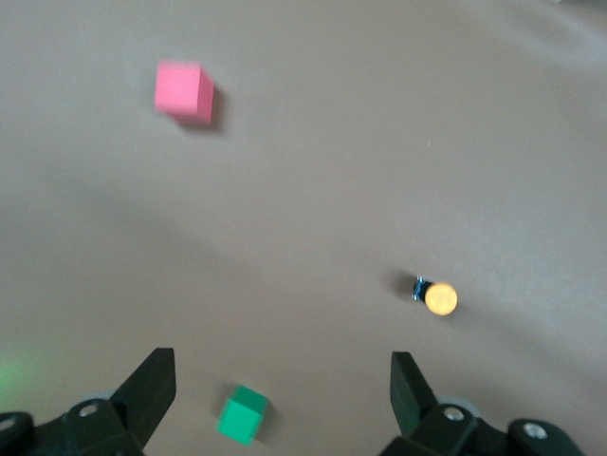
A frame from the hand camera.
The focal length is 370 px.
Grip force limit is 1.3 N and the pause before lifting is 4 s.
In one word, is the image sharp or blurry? Blurry
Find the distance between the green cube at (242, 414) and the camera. 19.6 inches
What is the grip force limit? The grip force limit is 1.3 N.
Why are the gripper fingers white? They aren't white; they're black.
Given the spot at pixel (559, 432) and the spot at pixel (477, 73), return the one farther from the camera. the spot at pixel (477, 73)
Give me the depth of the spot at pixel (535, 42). 20.2 inches
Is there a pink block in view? Yes, there is a pink block on the grey surface.
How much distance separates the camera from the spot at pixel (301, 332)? 21.3 inches
